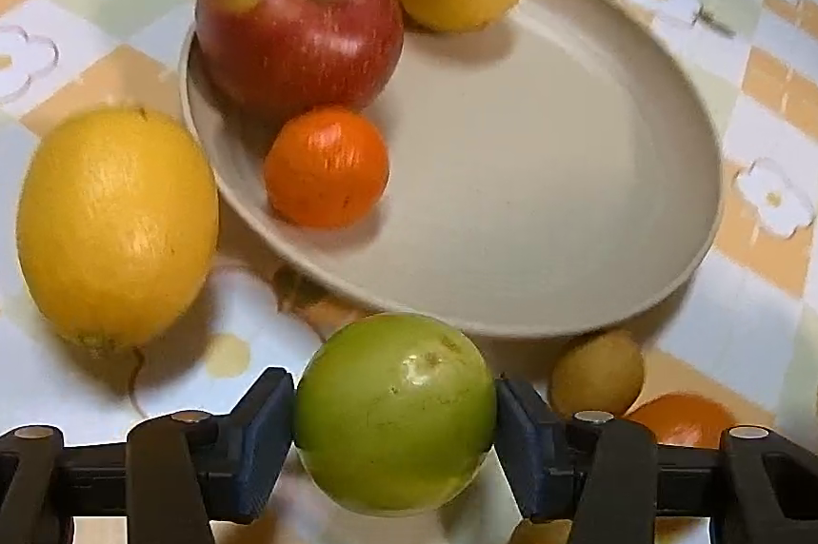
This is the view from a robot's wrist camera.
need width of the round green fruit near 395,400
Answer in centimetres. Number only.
3.7

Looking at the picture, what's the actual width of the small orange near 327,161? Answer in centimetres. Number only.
3.6

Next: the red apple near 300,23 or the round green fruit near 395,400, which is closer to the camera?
round green fruit

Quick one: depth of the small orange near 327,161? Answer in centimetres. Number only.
19.8

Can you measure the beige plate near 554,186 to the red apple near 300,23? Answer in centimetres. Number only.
10.9

